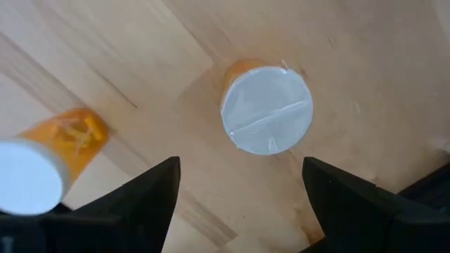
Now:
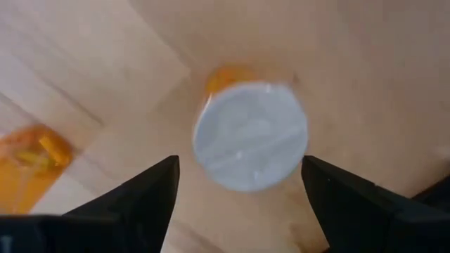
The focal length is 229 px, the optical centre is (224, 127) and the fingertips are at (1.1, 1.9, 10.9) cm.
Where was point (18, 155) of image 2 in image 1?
[67, 132]
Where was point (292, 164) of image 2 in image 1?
[298, 135]
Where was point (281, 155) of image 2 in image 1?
[291, 125]
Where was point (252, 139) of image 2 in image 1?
[269, 110]
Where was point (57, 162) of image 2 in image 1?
[96, 140]
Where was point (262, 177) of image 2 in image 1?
[274, 144]
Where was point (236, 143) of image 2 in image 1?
[256, 113]
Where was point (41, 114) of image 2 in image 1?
[86, 98]
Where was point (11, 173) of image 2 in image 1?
[60, 147]
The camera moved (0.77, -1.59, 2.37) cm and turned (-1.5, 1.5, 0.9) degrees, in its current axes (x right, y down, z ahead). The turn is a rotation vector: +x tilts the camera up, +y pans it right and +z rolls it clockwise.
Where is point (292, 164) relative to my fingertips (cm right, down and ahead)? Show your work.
Same point in image 1: (298, 135)
Lens distortion: small
Corrected for the turn = (298, 135) rotated by (1.5, -1.5, -0.9) degrees = (291, 128)
Parallax in y = 128 − 164 = -36 px
Pixels from centre = 128 − 127 = 1 px
Depth = (focal length × move down − pixels from centre × move ahead) / parallax = (229 × (-1.59) − 1 × 2.37) / (-36) = (-364.11 − 2.37) / (-36) = -366.48 / (-36) = 10.2 cm
Right of the camera = (x − centre x) × depth / focal length = (292 − 224) × 10.2 / 229 = 3.0 cm
Down from the camera = (y − centre y) × depth / focal length = (164 − 127) × 10.2 / 229 = 1.6 cm
From the fingertips = (right, down, depth) − fingertips = (3.0, 1.6, 10.2) − (1.1, 1.9, 10.9) = (1.9, -0.3, -0.7) cm
Would the fingertips close on that exact spot? yes
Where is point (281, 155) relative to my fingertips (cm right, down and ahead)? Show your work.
Same point in image 1: (291, 125)
Lens distortion: small
Corrected for the turn = (291, 125) rotated by (1.5, -1.5, -0.9) degrees = (284, 118)
Parallax in y = 118 − 155 = -37 px
Pixels from centre = 118 − 127 = -9 px
Depth = (focal length × move down − pixels from centre × move ahead) / parallax = (229 × (-1.59) − (-9) × 2.37) / (-37) = (-364.11 − (-21.33)) / (-37) = -342.78 / (-37) = 9.3 cm
Right of the camera = (x − centre x) × depth / focal length = (281 − 224) × 9.3 / 229 = 2.3 cm
Down from the camera = (y − centre y) × depth / focal length = (155 − 127) × 9.3 / 229 = 1.1 cm
From the fingertips = (right, down, depth) − fingertips = (2.3, 1.1, 9.3) − (1.1, 1.9, 10.9) = (1.2, -0.8, -1.6) cm
Would the fingertips close on that exact spot? maybe
